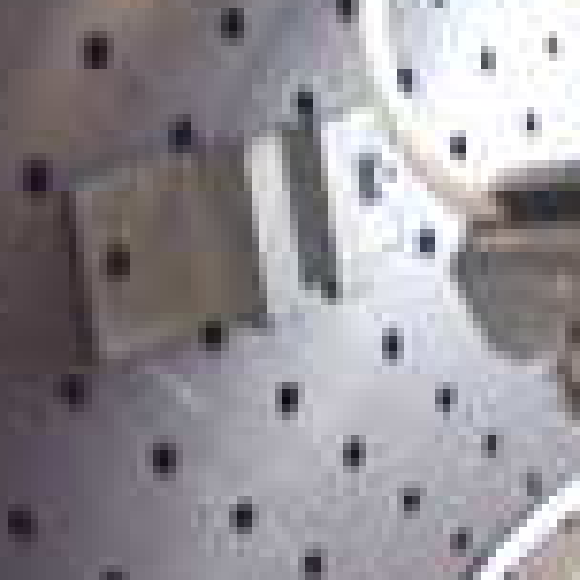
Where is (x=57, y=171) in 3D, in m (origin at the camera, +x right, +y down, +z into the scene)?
(-0.049, -0.019, 0.165)

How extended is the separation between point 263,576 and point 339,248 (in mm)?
68

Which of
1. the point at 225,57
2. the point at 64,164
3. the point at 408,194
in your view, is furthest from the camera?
the point at 408,194

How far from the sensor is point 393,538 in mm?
223

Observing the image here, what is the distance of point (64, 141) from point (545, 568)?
195mm

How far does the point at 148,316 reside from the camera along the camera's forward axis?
0.573 feet

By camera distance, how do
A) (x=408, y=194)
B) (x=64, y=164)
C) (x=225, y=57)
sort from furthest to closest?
(x=408, y=194) > (x=225, y=57) > (x=64, y=164)

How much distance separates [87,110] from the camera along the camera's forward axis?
6.63 inches

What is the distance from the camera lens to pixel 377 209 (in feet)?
0.683

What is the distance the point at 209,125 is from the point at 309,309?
0.044 m

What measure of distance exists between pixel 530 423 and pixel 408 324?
0.062 m

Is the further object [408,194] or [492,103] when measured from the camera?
[492,103]

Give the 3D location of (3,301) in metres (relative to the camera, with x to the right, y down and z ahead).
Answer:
(-0.059, 0.002, 0.159)

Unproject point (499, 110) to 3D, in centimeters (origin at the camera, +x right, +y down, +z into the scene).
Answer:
(6.6, -4.2, 24.3)

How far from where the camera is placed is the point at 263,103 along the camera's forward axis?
19.4 centimetres

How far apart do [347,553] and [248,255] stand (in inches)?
3.16

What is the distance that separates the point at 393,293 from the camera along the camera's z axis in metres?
0.220

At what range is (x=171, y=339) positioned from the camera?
0.182 metres

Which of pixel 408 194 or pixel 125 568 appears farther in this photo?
pixel 408 194

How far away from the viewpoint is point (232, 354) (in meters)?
0.191

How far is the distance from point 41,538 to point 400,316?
10.7cm

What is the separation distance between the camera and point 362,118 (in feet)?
0.674
